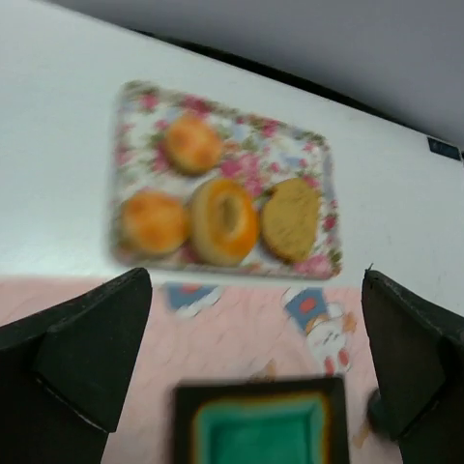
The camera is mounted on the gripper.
Which lateral side of the round bun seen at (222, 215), as seen in the photo, are the fingertips on?
Answer:
right
What camera-frame translation would place the round bun seen at (222, 215) exactly where the floral tray seen at (268, 152) is (left/right, up/down, forward/back)?
Answer:
right: 0.048 m / up: 0.090 m / forward: 0.107 m
